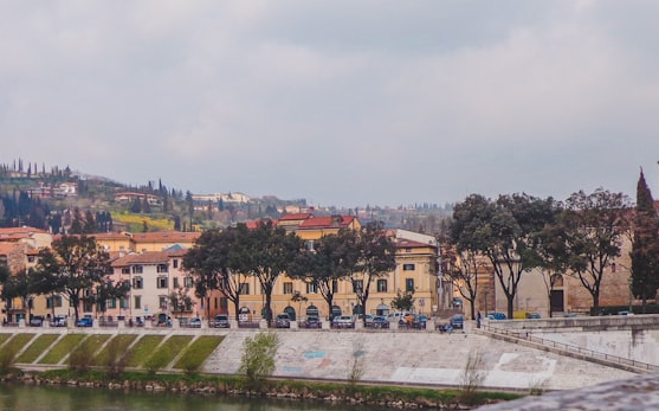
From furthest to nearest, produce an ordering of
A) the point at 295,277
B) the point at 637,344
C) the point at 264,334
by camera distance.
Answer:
the point at 295,277 → the point at 264,334 → the point at 637,344

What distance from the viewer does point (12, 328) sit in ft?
256

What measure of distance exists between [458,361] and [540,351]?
5.08m

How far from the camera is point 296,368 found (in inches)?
2384

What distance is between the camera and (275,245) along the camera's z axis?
76.4 meters

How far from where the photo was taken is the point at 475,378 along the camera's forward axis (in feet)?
171

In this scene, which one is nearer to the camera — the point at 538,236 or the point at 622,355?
the point at 622,355

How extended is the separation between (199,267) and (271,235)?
7450 millimetres

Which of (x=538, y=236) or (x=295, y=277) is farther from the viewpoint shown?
(x=295, y=277)

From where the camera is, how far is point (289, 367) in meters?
60.9

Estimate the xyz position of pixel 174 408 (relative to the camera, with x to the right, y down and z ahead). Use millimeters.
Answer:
(-9475, 12378, 52891)

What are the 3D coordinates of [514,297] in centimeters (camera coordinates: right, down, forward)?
(1556, 785, 7498)

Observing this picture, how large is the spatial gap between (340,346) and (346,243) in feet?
49.8

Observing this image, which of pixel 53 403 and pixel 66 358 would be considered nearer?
pixel 53 403

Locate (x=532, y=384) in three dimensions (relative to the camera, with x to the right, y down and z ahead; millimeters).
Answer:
(11740, 10368, 51278)

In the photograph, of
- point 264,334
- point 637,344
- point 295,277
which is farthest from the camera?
point 295,277

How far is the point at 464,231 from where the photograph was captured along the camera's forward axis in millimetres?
66950

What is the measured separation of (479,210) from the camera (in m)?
67.3

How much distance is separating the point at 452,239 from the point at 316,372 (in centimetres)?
1688

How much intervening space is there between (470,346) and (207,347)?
20.9 m

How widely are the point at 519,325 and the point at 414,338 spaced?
280 inches

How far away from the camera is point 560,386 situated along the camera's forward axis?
1997 inches

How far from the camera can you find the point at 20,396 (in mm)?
58746
